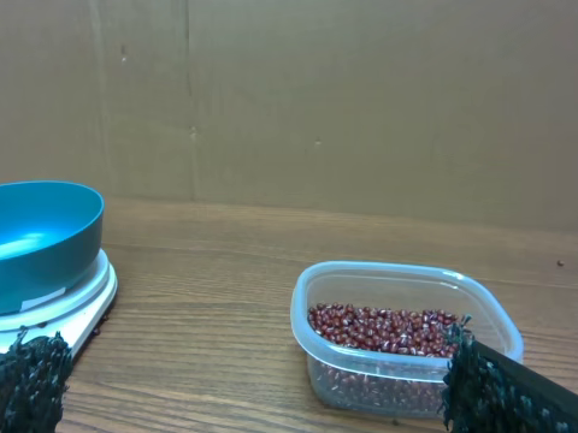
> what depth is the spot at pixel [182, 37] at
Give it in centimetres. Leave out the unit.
53.8
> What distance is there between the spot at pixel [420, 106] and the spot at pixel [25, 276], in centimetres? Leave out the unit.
51.5
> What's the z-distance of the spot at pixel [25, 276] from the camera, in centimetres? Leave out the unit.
28.8
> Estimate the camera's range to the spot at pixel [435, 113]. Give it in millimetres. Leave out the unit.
564
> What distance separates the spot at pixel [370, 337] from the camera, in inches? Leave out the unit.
12.2
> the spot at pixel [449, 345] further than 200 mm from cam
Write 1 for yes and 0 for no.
1
